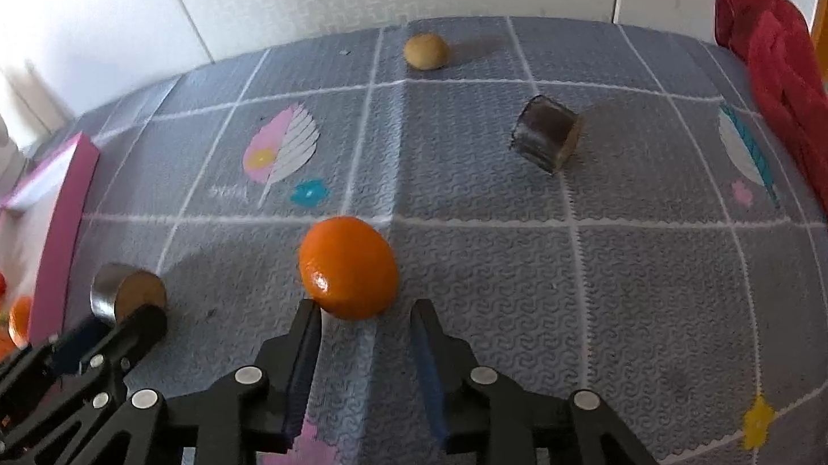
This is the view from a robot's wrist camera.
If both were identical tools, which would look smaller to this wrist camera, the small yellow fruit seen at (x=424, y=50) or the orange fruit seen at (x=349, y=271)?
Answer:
The small yellow fruit.
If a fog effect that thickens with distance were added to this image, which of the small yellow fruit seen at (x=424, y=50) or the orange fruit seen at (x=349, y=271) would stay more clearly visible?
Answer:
The orange fruit.
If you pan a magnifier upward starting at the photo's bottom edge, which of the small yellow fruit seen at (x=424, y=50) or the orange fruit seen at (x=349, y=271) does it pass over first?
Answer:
The orange fruit.
